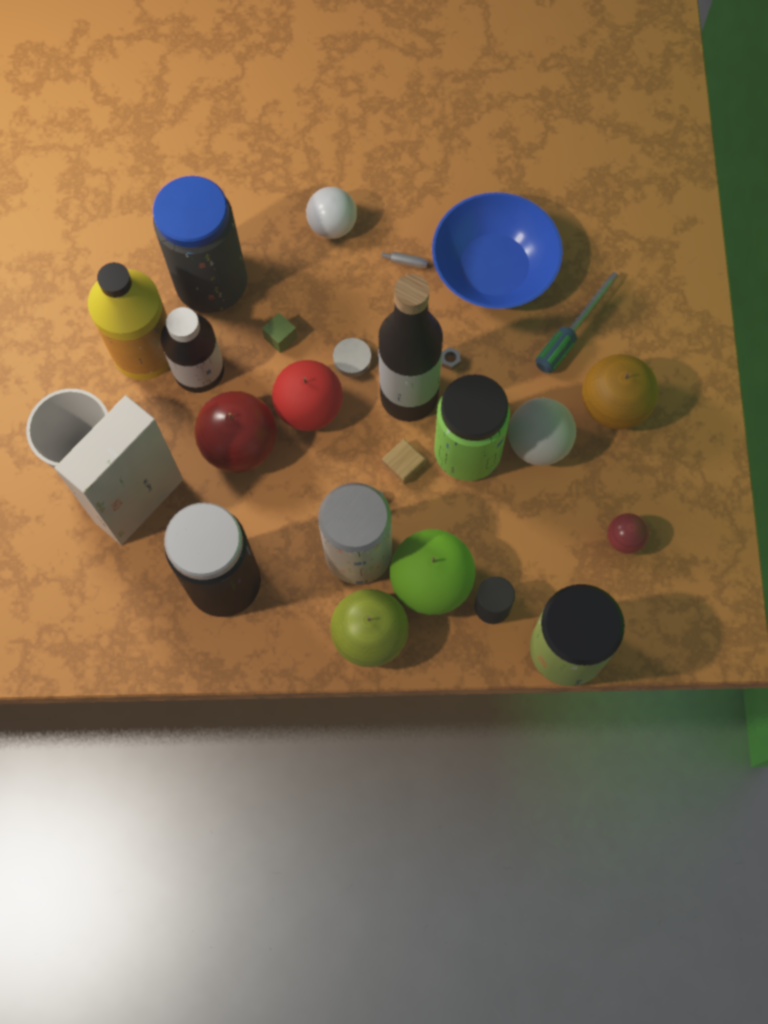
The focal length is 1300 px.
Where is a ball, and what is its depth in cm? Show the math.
Position in the image: (628, 533)
Opposite edges: (613, 519), (642, 547)
Size in pixels = √((642 − 613)² + (547 − 519)²) = 40 px
True size ≈ 3.8 cm
Distance from the camera = focal length × true size / size in pixels = 1300 × 3.8 / 40 = 123.5 cm
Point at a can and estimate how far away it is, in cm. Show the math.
Position in the image: (356, 532)
Opposite edges: (320, 533), (391, 533)
Size in pixels = 391 − 320 = 71 px
True size ≈ 6.4 cm
Distance from the camera = focal length × true size / size in pixels = 1300 × 6.4 / 71 = 117.2 cm
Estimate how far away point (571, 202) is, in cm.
140.3
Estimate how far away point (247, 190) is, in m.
1.411
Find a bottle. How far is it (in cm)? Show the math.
Position in the image: (130, 320)
Opposite edges: (101, 335), (162, 305)
Size in pixels = √((162 − 101)² + (335 − 305)²) = 68 px
True size ≈ 6.6 cm
Distance from the camera = focal length × true size / size in pixels = 1300 × 6.6 / 68 = 126.2 cm
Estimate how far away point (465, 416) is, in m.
1.196
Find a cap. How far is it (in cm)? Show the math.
Position in the image: (352, 357)
Opposite edges: (352, 338), (352, 376)
Size in pixels = 376 − 338 = 38 px
True size ≈ 4.1 cm
Distance from the camera = focal length × true size / size in pixels = 1300 × 4.1 / 38 = 140.3 cm
